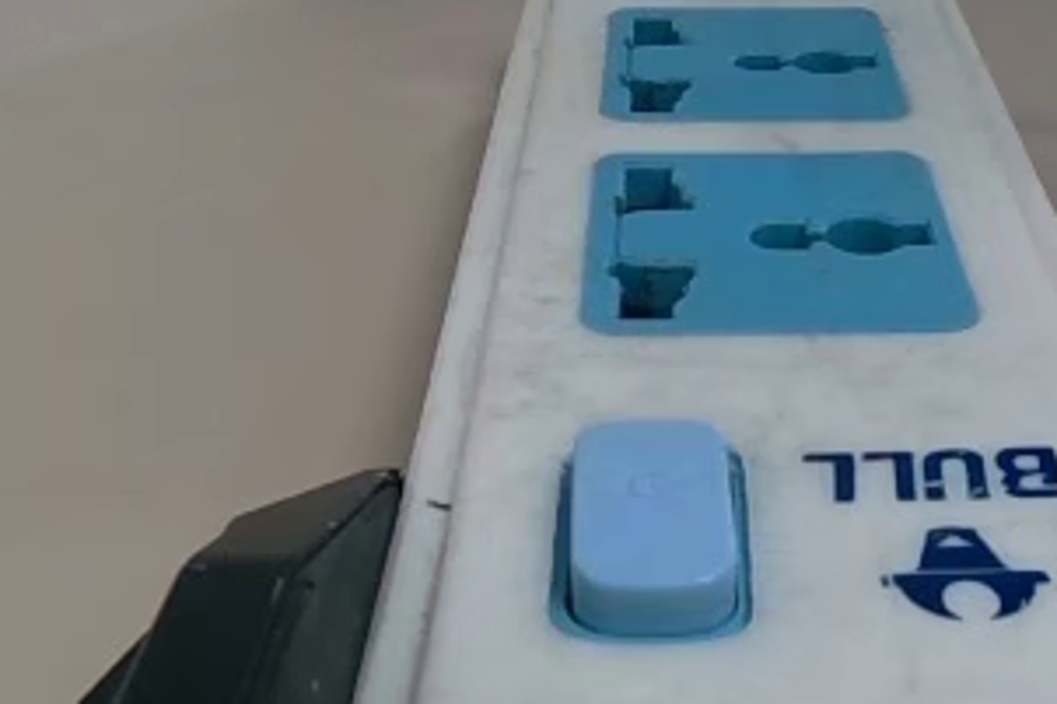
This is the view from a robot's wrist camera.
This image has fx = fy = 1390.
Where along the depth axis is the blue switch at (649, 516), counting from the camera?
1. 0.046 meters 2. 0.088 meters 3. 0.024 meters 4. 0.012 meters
2
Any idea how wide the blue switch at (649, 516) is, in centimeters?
1.1 centimeters
